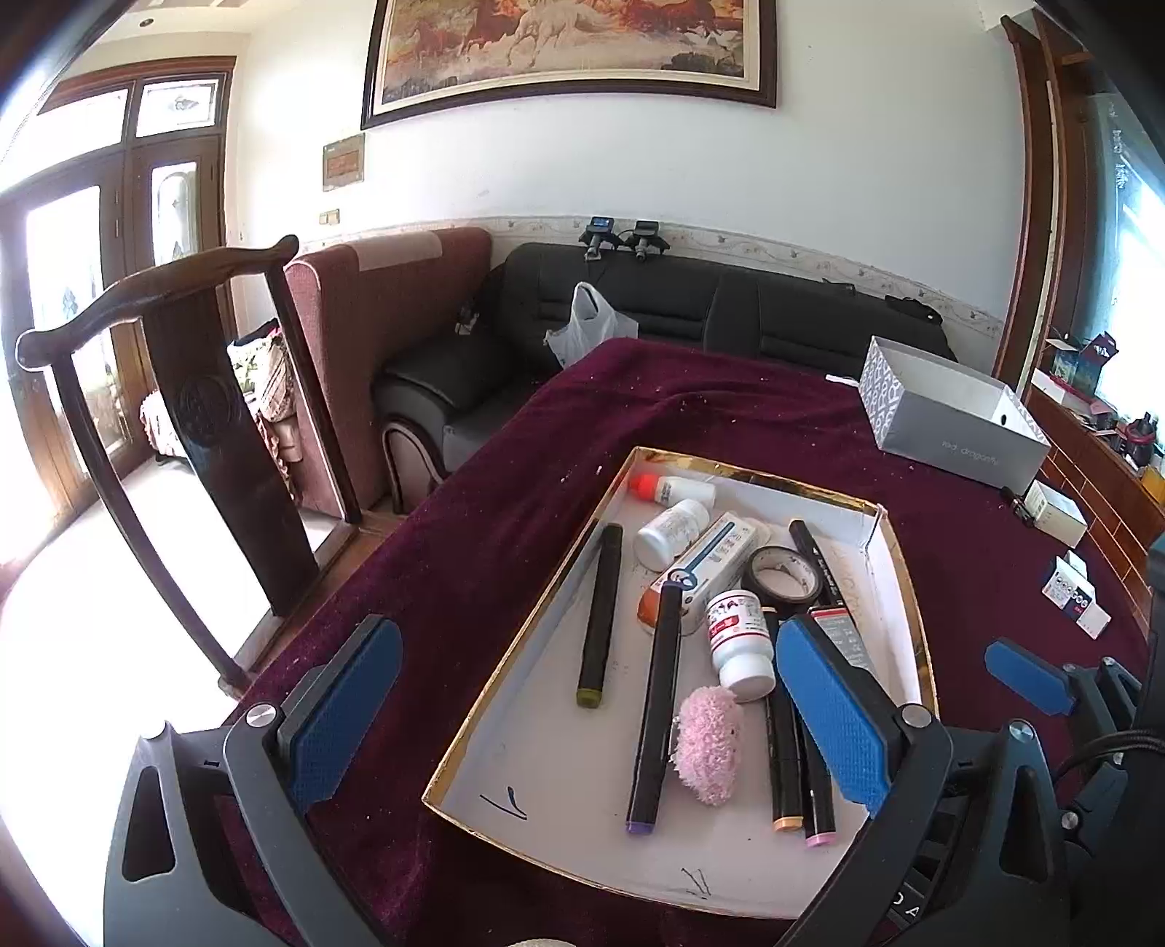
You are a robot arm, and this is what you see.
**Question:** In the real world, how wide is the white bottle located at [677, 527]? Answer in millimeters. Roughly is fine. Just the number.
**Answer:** 30

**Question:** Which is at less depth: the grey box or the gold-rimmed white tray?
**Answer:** gold-rimmed white tray

